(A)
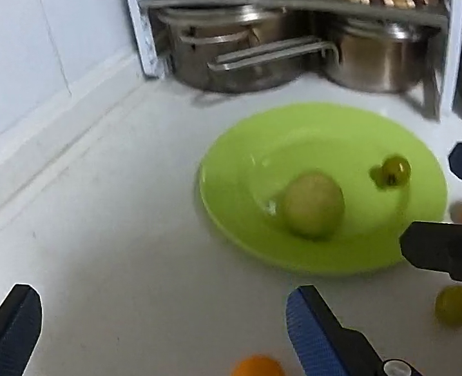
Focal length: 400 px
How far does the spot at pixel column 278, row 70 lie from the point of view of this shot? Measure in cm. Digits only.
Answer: 48.7
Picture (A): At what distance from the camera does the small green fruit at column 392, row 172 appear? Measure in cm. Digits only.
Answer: 32.6
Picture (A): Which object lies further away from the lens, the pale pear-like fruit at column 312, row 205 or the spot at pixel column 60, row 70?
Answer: spot at pixel column 60, row 70
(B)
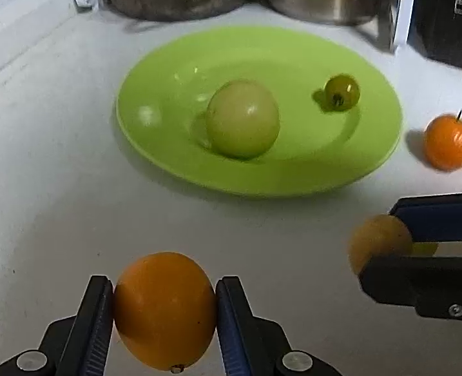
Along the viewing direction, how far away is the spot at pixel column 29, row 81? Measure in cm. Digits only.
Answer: 35.6
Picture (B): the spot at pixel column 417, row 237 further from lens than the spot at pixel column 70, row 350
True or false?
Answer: True
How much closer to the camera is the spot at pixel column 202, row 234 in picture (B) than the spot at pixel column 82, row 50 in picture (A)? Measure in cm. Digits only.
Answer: 21.8
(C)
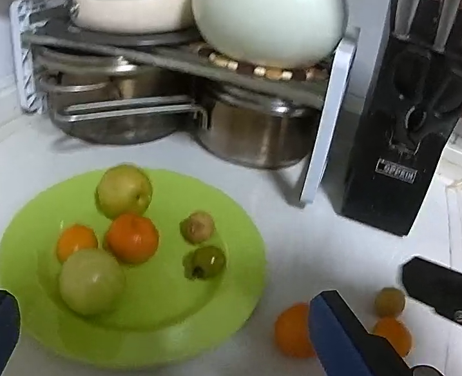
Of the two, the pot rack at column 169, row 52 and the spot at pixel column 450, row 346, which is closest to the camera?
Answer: spot at pixel column 450, row 346
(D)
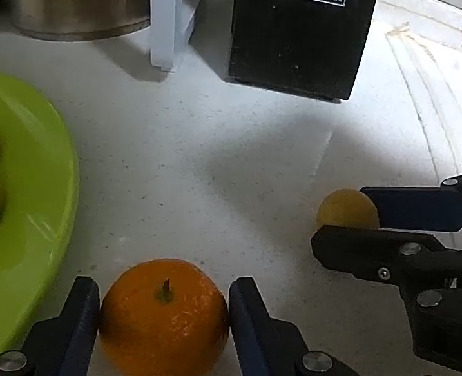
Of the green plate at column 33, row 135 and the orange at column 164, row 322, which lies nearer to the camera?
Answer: orange
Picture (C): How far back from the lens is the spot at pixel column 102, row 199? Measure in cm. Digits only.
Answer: 33.8
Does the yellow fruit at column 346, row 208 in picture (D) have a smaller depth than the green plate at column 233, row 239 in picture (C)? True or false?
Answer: True
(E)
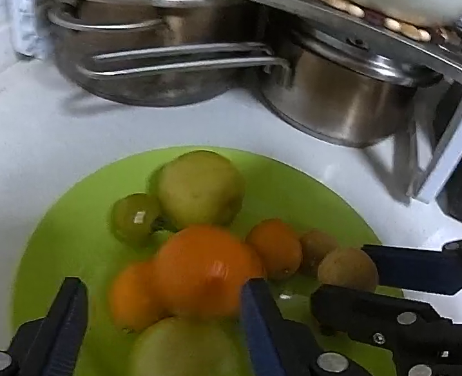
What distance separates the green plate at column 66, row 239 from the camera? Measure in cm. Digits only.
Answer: 21.0
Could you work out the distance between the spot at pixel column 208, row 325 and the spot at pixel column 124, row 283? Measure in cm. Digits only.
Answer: 4.7
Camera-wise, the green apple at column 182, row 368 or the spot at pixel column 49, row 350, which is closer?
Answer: spot at pixel column 49, row 350
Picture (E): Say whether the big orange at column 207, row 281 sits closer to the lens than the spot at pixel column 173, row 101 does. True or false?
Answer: True
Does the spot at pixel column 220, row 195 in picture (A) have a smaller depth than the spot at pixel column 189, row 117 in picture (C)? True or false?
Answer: True
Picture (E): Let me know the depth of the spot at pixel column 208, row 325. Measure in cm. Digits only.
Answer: 16.5
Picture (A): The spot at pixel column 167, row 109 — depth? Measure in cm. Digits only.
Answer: 49.1
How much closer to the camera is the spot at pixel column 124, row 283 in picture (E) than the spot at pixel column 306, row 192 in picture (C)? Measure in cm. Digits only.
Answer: 21.2
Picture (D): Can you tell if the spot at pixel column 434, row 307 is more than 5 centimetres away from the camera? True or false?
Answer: True
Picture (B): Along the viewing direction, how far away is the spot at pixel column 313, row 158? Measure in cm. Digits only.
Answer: 26.2
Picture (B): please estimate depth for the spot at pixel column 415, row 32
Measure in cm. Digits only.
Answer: 43.8
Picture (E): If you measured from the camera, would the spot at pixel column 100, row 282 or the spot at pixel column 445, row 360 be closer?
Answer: spot at pixel column 445, row 360
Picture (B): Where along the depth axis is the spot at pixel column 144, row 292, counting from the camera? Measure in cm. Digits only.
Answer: 10.9
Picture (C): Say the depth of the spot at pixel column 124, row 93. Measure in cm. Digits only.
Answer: 42.2
